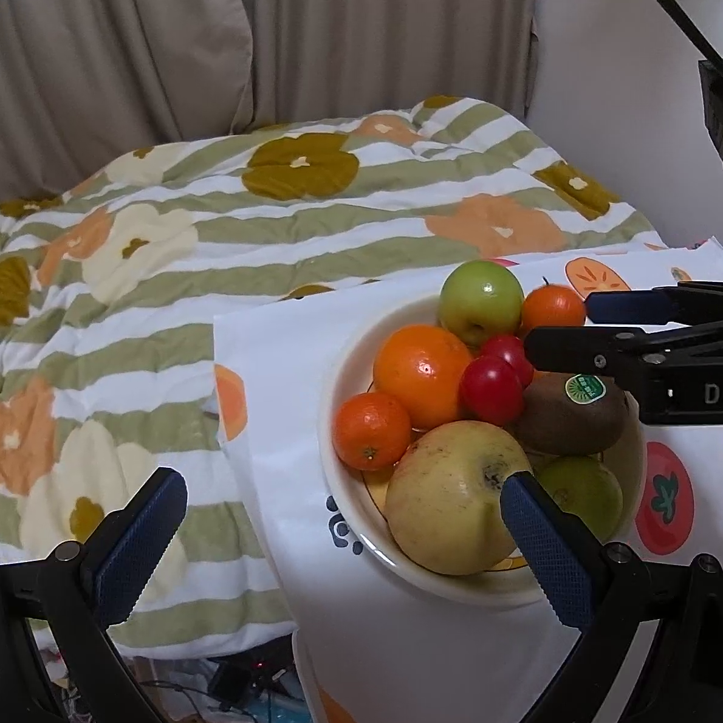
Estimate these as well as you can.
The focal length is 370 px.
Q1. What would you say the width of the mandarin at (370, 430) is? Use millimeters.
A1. approx. 37mm

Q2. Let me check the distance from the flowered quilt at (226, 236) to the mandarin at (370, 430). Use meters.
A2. approx. 0.576m

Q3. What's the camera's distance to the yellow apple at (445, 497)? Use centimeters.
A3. approx. 13.6cm

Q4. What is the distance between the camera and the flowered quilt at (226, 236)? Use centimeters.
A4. approx. 62.4cm

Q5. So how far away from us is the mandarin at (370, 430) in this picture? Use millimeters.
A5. approx. 164mm

